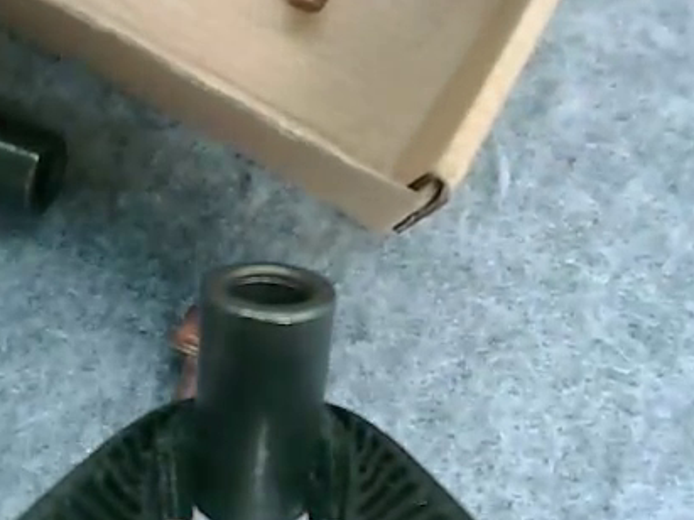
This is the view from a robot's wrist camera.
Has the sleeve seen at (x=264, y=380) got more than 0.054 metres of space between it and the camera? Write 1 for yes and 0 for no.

1

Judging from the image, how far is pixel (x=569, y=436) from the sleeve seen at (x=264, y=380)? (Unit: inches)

They're about 3.8 inches apart.

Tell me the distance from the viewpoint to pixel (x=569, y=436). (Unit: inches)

Around 6.9 inches.

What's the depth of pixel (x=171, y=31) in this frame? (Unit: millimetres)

I'd say 171 millimetres.

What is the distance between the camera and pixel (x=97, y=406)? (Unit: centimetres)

It's roughly 16.5 centimetres from the lens.

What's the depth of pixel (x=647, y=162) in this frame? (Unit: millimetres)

Roughly 181 millimetres from the viewpoint.

